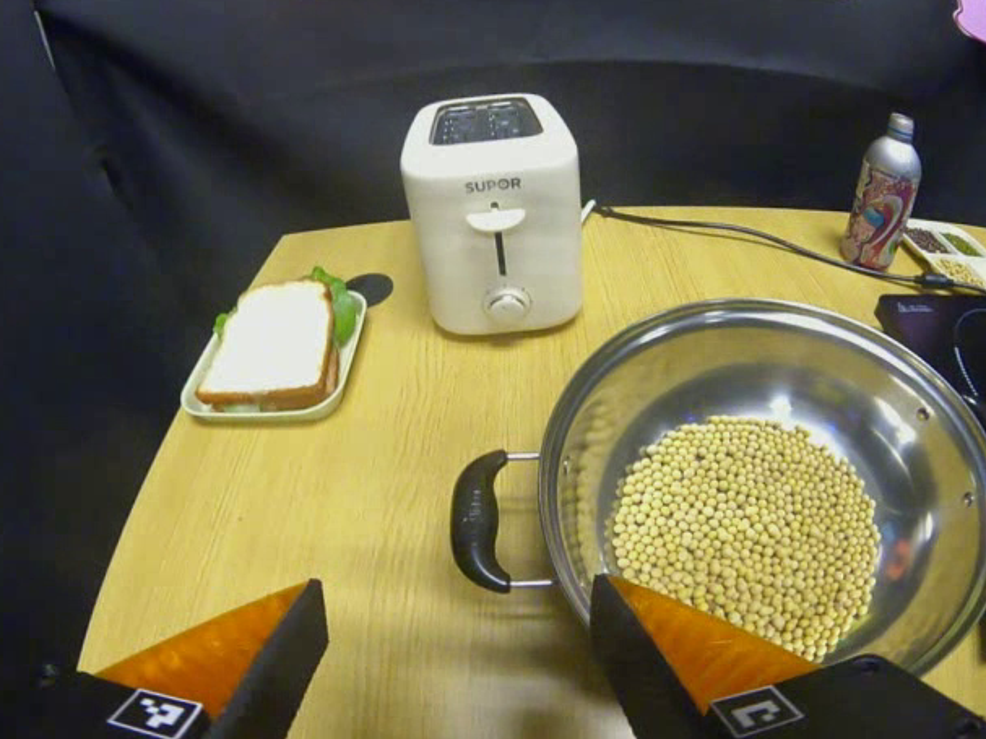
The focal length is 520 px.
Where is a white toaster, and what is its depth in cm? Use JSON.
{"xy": [489, 159], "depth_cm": 30.1}
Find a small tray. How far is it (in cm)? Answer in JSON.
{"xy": [200, 411], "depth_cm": 36.2}
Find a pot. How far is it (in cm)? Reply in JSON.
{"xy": [756, 359], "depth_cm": 29.1}
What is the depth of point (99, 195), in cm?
49.1
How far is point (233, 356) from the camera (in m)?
0.361
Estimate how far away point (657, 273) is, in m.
0.439
